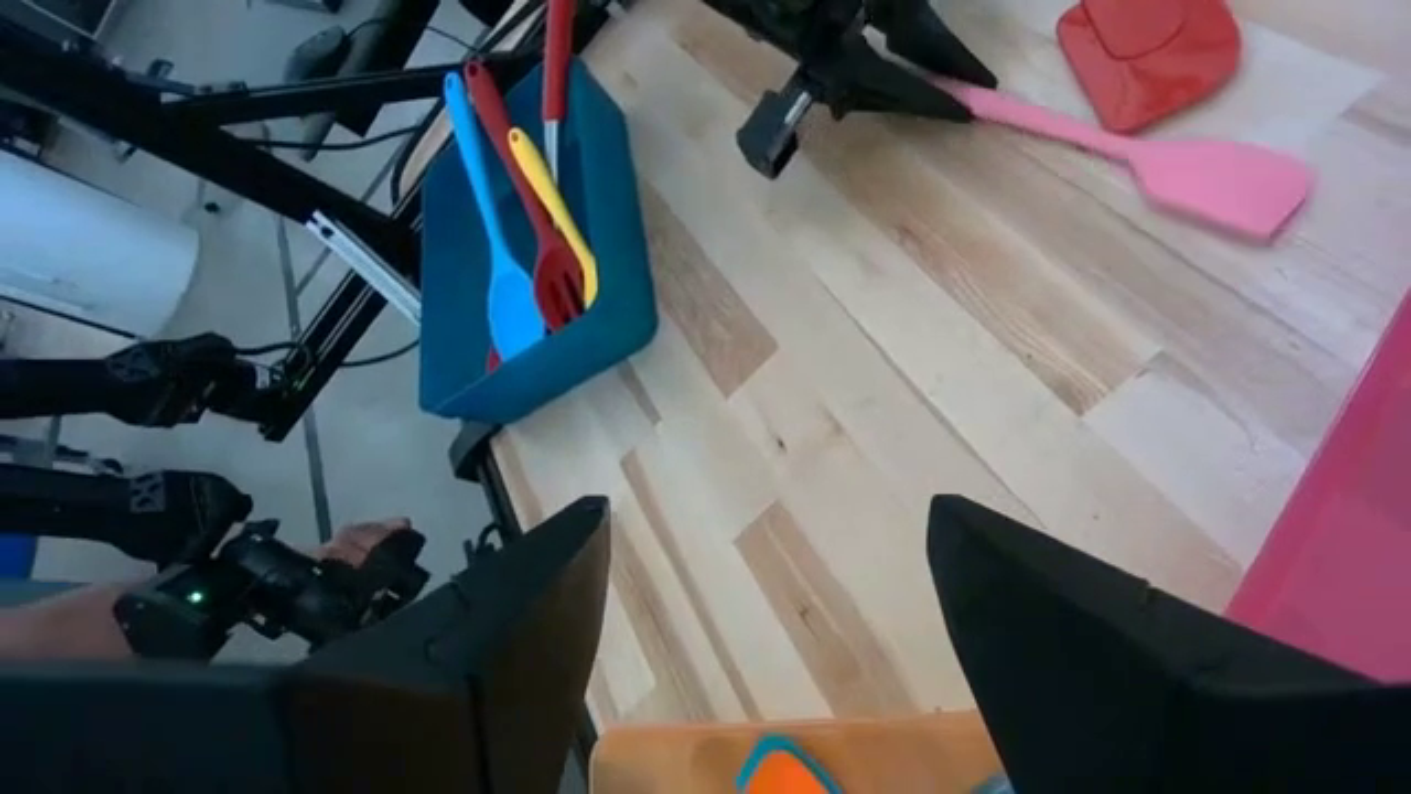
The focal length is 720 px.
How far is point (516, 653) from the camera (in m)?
0.067
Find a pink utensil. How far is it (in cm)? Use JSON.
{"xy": [1226, 184], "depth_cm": 30.5}
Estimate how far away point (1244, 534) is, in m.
0.268
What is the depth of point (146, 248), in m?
3.793
